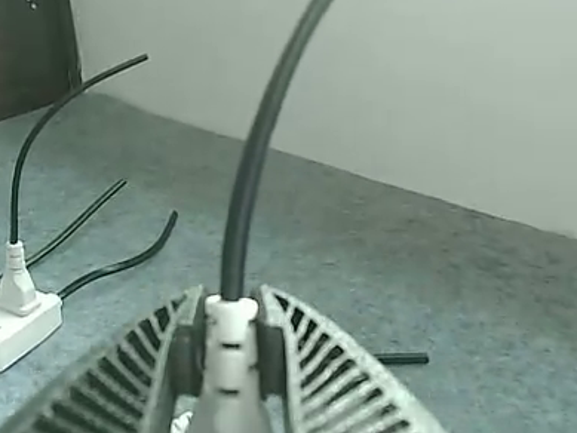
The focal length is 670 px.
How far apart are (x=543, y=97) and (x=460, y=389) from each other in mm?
202

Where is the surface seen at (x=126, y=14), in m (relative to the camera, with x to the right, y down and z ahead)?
(-0.160, -0.201, 0.650)

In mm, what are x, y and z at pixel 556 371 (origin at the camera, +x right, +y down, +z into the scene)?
(134, 77, 344)

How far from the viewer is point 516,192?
46.5 centimetres

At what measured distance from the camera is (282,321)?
0.364 feet

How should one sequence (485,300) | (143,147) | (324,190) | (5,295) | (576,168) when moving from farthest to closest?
(143,147)
(324,190)
(576,168)
(485,300)
(5,295)

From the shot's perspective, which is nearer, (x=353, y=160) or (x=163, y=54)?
(x=353, y=160)

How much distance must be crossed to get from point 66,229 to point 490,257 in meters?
0.292

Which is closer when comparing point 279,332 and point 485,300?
point 279,332

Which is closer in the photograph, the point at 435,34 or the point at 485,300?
the point at 485,300

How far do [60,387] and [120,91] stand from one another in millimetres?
646

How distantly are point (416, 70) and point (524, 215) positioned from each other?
12.6 centimetres

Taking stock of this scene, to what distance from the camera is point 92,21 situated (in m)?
0.688

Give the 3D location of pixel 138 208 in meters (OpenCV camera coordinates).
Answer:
(-0.113, -0.006, 0.502)

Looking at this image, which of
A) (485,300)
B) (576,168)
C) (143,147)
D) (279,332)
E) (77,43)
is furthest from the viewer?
(77,43)

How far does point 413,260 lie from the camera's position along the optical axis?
0.433 metres

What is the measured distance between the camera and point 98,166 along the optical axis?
0.566 metres

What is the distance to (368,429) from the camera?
88 millimetres

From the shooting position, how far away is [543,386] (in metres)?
0.334

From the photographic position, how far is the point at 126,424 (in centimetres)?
8.9

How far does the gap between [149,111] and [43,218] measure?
8.76 inches

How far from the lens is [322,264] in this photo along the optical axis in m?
0.429
